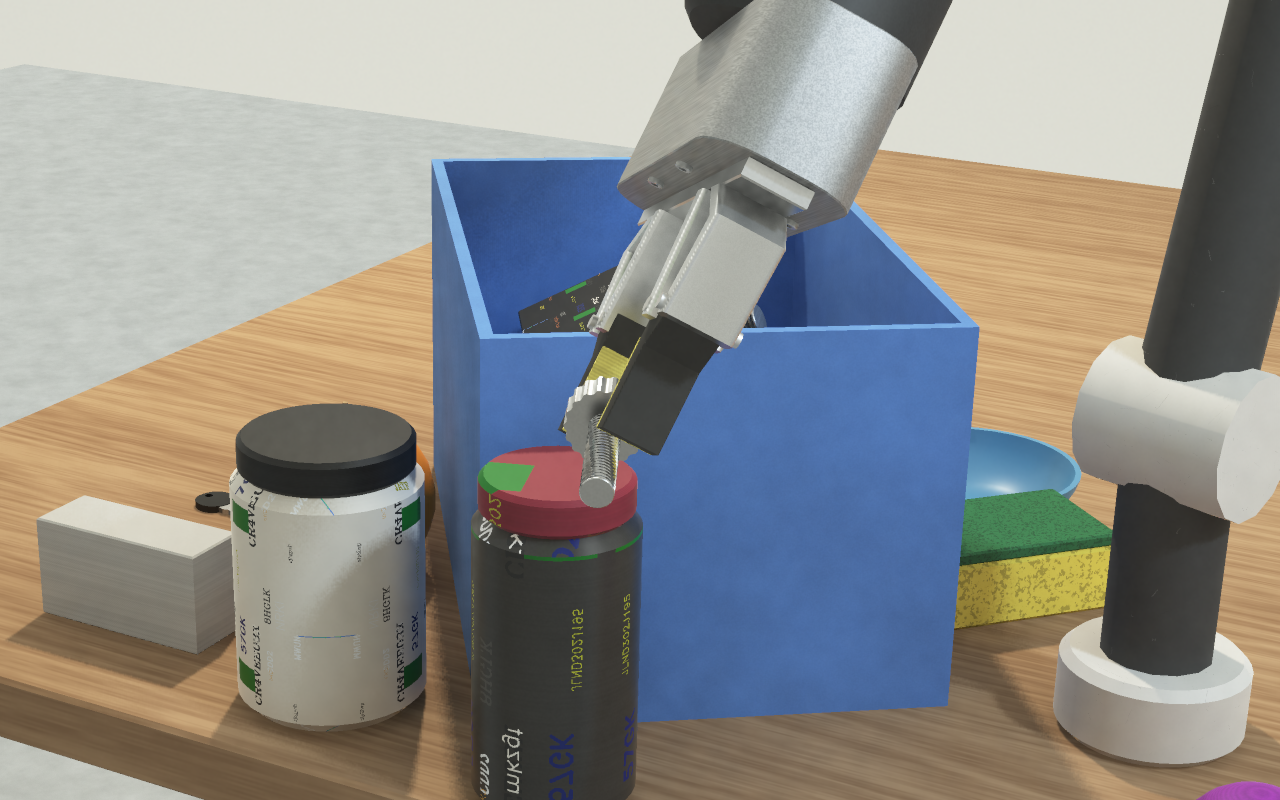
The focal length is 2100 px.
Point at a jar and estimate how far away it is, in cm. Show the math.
Pixel: (554, 631)
Edge pixels: (471, 623), (639, 623)
Apparent size = 639 - 471 = 168 px
Real size ≈ 6.2 cm
Depth = focal length · real size / apparent size = 2100 · 6.2 / 168 = 77.5 cm
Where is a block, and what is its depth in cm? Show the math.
Pixel: (137, 573)
Edge pixels: (121, 633), (151, 512)
Apparent size = √((151 - 121)² + (633 - 512)²) = 125 px
Real size ≈ 5.6 cm
Depth = focal length · real size / apparent size = 2100 · 5.6 / 125 = 94.1 cm
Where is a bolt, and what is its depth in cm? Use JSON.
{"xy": [595, 441], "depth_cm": 58.7}
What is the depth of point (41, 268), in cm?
470.0
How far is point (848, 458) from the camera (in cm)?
85.0
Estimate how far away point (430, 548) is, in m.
1.039
